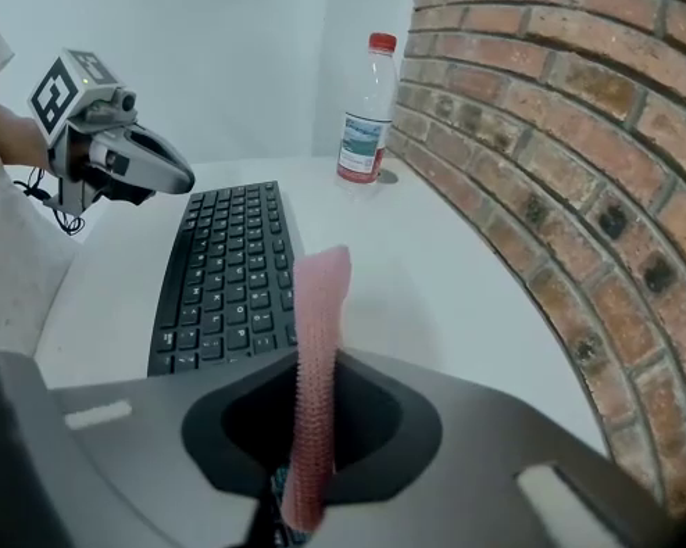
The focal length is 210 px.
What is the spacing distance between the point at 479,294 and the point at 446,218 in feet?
0.499

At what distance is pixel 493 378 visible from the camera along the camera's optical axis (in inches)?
7.01

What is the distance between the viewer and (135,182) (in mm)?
125

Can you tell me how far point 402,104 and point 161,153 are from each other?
19.90 inches

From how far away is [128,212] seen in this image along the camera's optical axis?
0.219m

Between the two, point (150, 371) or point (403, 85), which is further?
point (403, 85)

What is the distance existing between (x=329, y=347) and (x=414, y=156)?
0.473m

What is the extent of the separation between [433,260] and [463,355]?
4.84 inches

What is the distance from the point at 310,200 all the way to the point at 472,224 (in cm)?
27.8

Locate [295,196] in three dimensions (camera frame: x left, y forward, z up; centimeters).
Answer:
(7.3, 30.1, 11.9)

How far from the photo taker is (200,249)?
18.1cm

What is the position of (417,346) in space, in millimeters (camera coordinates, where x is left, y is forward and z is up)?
(-69, 190, -68)

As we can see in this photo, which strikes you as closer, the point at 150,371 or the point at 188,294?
the point at 150,371

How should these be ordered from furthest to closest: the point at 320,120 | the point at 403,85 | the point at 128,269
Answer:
the point at 320,120, the point at 403,85, the point at 128,269

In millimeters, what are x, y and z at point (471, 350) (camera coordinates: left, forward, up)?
(-129, 194, -79)

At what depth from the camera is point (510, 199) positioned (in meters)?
0.254

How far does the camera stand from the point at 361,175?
27.5 centimetres

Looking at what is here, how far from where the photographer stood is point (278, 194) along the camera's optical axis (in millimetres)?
251

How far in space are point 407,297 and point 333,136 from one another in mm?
486

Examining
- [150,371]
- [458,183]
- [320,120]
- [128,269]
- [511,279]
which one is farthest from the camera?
[320,120]

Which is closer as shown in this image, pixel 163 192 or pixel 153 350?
pixel 153 350

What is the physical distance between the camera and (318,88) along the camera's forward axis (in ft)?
1.258

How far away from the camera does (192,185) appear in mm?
166
